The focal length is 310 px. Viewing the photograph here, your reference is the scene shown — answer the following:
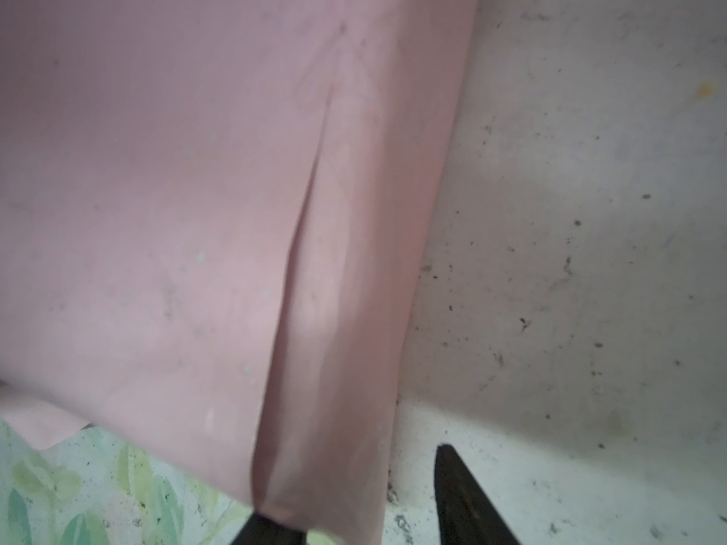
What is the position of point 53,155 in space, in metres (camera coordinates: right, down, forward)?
(-0.072, -0.025, 0.075)

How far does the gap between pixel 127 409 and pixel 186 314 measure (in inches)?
1.02

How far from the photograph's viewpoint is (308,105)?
0.186 ft

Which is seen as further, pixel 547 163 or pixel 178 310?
pixel 547 163

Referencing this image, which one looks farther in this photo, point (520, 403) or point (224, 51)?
point (520, 403)

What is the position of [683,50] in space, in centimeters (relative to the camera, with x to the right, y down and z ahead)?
(11.1, -7.2, 10.6)

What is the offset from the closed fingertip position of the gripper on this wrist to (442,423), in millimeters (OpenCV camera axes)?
(32, 6, 36)

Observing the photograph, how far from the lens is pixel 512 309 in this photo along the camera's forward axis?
120mm

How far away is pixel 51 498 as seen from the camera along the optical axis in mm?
202

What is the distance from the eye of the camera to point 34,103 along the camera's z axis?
7.7 centimetres

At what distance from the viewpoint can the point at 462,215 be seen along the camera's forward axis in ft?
0.415

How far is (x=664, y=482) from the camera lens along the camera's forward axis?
0.104 metres

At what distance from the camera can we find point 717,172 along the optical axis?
10.3cm

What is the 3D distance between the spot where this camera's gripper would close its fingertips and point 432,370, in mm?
49

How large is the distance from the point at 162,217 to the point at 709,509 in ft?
0.629

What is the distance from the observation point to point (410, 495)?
0.131 meters

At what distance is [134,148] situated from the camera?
6.8 cm

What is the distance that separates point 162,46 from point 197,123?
0.80 inches

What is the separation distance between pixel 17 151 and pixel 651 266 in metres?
0.192

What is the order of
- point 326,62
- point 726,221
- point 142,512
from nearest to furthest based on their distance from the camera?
1. point 326,62
2. point 726,221
3. point 142,512

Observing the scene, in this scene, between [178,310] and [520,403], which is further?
[520,403]

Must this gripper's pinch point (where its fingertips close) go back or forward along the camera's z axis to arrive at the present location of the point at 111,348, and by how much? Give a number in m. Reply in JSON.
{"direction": "back", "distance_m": 0.024}

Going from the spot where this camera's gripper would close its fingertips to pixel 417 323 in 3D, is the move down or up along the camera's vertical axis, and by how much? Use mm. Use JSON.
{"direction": "up", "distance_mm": 34}

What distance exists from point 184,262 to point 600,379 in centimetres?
14.1

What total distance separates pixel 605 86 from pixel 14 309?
192mm

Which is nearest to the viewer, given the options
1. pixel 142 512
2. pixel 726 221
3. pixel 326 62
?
pixel 326 62

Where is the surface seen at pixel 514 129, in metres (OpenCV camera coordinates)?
(0.060, -0.052, 0.121)
